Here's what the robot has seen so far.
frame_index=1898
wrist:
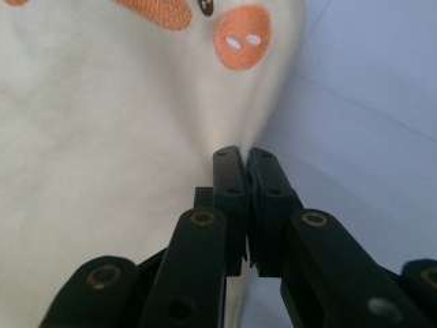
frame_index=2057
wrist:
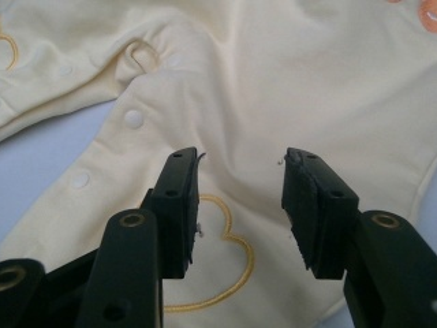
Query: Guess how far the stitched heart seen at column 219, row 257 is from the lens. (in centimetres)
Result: 14.3 centimetres
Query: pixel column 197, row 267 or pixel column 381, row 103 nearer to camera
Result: pixel column 197, row 267
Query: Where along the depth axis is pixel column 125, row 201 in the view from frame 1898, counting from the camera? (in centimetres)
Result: 14.1 centimetres
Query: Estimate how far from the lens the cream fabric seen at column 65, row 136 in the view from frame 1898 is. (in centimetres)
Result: 15.2 centimetres
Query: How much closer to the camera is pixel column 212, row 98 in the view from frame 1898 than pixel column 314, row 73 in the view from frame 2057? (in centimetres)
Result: 6.5 centimetres
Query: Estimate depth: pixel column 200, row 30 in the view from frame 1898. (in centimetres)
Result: 13.3 centimetres
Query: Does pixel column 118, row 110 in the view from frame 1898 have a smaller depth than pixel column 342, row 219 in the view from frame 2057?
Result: no
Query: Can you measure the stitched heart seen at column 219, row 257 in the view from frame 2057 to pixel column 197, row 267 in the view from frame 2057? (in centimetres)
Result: 1.1 centimetres
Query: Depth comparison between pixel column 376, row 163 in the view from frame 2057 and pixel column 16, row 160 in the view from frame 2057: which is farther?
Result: pixel column 16, row 160 in the view from frame 2057
